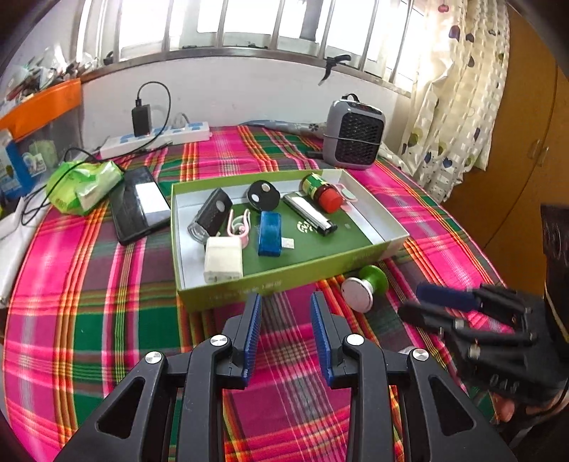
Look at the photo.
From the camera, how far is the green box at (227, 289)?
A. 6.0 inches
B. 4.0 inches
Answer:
A
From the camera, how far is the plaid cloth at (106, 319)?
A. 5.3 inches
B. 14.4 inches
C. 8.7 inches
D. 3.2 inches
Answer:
A
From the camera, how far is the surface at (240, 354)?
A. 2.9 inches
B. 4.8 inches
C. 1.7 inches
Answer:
A
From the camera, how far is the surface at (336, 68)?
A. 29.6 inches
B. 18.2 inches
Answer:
B
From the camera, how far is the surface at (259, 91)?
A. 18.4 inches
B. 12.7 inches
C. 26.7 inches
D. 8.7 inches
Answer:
A
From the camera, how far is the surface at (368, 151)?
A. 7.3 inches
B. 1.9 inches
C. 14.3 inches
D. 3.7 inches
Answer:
C
